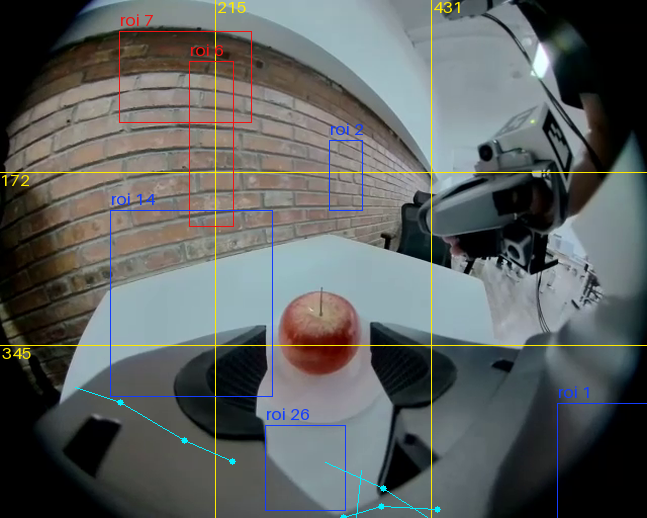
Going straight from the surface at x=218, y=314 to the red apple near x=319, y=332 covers 19.4 cm.
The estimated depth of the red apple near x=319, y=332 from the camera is 10.9 cm.
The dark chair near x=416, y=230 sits 115.9 cm from the camera.
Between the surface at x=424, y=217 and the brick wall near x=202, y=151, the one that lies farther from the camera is the brick wall near x=202, y=151.
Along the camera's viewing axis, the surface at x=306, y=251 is 47.5 cm out.
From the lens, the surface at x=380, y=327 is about 8.1 cm away.
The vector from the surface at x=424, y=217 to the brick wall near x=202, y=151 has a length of 47.6 cm.
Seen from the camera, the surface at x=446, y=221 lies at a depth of 9.2 cm.
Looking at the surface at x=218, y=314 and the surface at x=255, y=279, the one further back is the surface at x=255, y=279.
